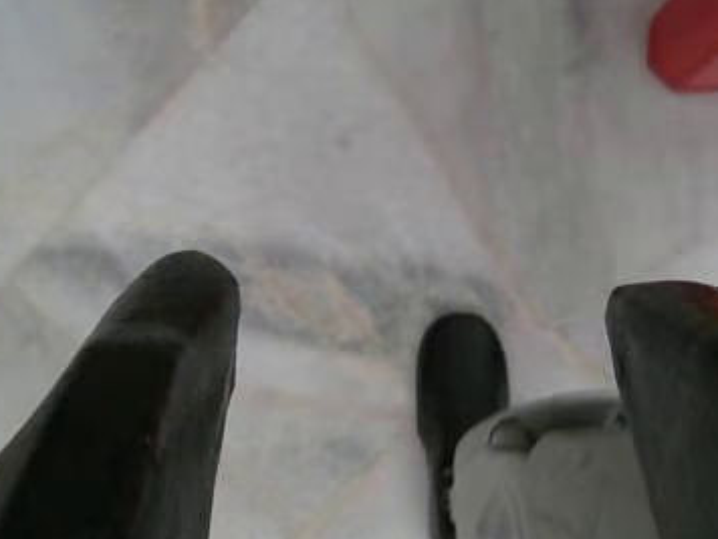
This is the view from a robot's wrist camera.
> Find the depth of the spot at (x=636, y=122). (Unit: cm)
It's about 65cm away.
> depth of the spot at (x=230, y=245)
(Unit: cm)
Approximately 66cm.
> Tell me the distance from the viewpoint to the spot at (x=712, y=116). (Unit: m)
Looks like 0.65m.
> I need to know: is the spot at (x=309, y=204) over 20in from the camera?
yes
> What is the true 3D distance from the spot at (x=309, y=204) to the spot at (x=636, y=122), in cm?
My estimate is 27cm.
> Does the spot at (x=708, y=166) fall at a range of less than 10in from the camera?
no
